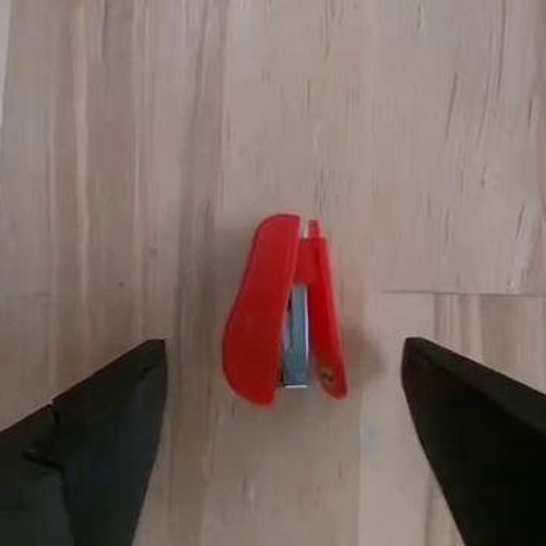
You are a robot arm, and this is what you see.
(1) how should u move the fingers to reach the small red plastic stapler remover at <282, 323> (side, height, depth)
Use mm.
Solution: 3 mm to the left, 9 mm up, 3 mm back.
